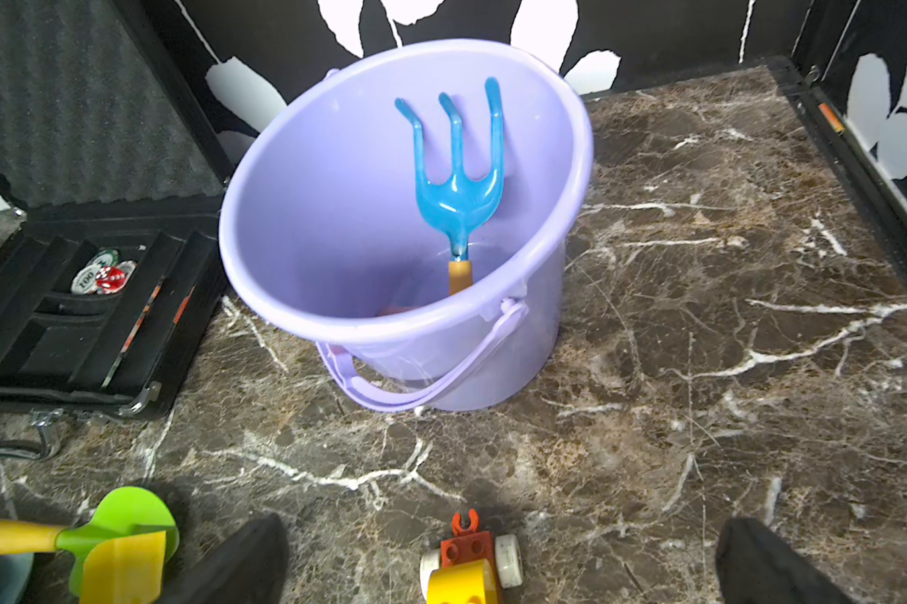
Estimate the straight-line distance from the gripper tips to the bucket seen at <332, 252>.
279 millimetres.
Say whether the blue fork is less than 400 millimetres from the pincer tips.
Yes.
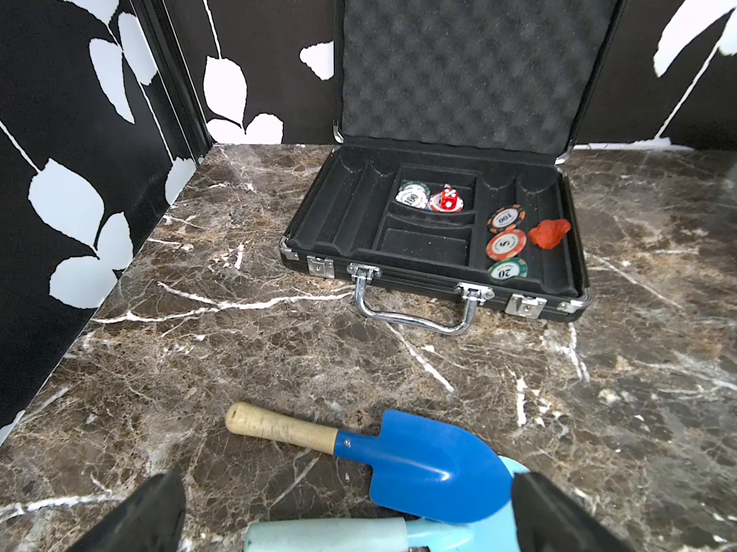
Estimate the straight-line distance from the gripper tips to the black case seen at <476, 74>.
448 millimetres.
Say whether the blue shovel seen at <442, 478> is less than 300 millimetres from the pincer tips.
Yes.
